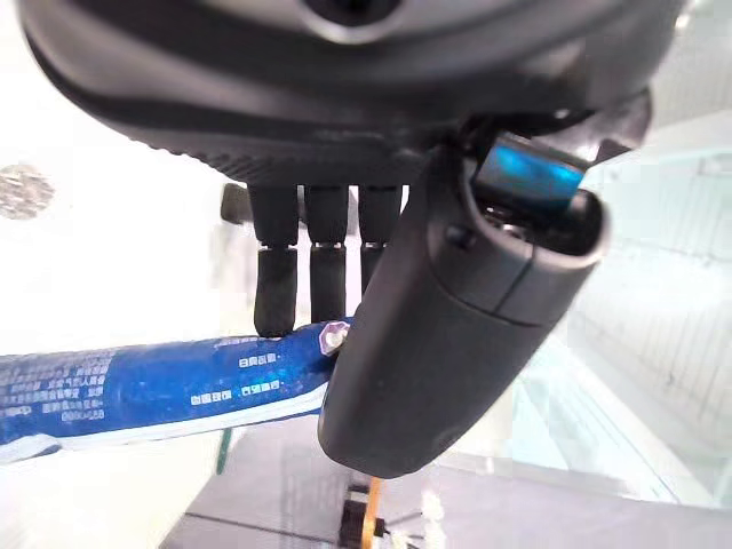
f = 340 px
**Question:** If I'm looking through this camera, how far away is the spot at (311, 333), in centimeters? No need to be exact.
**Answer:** 10

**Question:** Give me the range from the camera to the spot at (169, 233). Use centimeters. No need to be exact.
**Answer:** 38

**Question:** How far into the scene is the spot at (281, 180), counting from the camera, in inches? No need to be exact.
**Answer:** 3

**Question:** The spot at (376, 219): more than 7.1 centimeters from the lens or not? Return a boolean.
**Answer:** true

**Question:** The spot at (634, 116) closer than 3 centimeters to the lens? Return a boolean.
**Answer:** false

